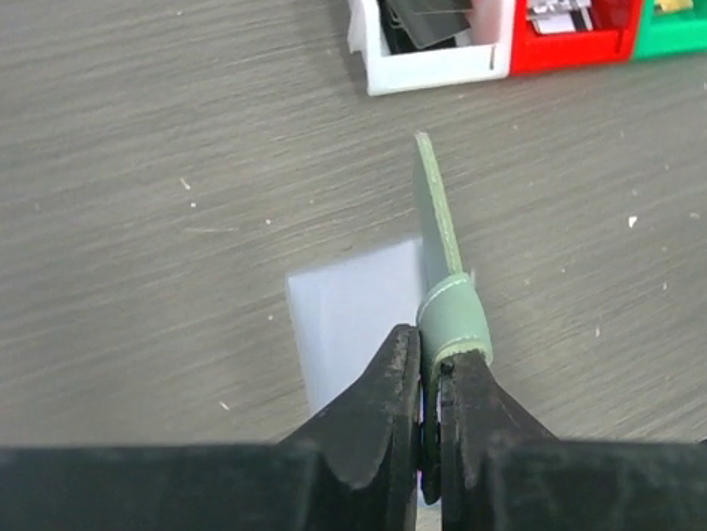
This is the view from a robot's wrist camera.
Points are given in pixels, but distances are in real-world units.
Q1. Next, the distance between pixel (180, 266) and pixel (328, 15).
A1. 9.6 inches

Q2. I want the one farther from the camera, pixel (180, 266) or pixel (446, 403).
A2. Pixel (180, 266)

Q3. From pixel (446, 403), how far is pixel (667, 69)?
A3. 23.6 inches

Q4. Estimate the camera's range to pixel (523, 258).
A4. 20.4 inches

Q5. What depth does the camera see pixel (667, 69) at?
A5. 22.8 inches

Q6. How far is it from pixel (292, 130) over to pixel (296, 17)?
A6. 4.0 inches

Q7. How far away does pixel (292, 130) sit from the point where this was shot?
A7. 20.5 inches

